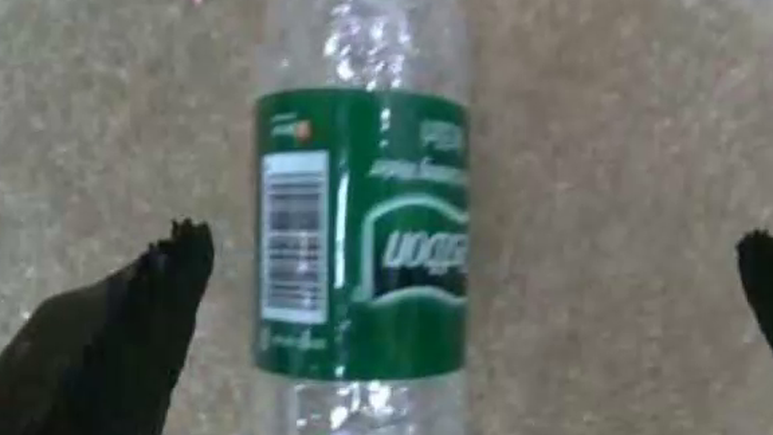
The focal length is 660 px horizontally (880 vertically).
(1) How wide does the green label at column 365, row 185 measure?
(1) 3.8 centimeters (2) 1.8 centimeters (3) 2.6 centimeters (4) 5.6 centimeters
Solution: 4
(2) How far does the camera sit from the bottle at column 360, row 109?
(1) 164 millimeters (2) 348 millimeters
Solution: 1
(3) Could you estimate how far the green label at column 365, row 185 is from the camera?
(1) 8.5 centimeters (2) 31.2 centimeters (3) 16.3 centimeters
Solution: 3
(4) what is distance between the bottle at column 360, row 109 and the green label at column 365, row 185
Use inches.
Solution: 0.6 inches
